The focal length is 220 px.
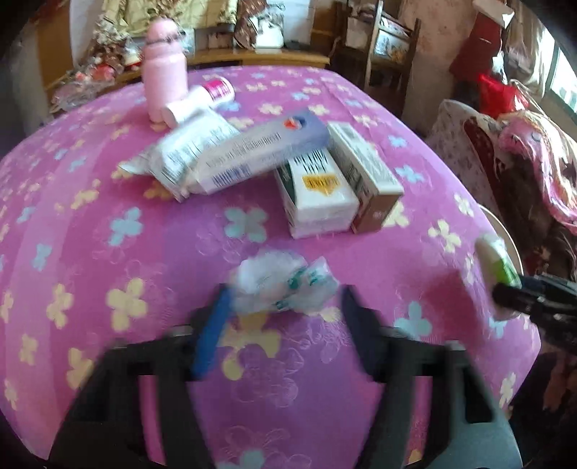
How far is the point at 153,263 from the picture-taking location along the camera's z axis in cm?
14.5

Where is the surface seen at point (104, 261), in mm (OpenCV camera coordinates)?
(-151, 21, 138)

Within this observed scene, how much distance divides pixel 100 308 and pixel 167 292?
0.062 m

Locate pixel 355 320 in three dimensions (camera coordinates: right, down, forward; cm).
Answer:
(3.1, 3.7, 9.0)

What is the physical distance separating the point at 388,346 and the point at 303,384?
69mm

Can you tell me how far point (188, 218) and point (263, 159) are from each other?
78 mm

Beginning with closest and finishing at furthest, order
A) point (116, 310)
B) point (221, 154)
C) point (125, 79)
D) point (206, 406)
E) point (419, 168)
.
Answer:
point (206, 406)
point (116, 310)
point (221, 154)
point (419, 168)
point (125, 79)

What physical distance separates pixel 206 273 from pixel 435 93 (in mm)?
1818

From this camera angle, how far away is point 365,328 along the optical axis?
0.080 metres

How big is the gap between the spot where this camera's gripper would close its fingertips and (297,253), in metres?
0.042

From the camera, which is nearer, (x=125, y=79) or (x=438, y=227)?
(x=438, y=227)

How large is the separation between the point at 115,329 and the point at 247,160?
0.516 ft

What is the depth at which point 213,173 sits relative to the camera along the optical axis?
0.154m

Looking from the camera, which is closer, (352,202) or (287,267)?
(287,267)

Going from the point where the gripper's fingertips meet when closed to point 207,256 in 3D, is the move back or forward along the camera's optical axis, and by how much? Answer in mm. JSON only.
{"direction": "forward", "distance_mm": 24}

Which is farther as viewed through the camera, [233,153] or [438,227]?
[438,227]

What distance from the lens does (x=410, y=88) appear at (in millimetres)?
1137

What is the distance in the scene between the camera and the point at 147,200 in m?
0.180

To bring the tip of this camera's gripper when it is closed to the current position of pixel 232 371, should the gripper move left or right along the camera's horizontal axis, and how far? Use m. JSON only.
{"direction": "left", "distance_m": 0.032}

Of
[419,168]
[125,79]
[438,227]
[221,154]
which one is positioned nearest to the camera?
[221,154]

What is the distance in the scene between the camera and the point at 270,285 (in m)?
0.112

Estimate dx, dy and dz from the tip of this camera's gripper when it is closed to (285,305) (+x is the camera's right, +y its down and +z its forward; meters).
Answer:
(0.000, 0.004, -0.010)

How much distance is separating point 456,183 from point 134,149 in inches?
18.53

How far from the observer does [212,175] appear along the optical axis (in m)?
0.154

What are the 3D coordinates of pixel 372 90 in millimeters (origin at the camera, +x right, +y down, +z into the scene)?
(535, -894, 1079)

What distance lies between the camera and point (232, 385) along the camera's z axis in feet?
0.348

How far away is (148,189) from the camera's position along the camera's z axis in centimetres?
18.9
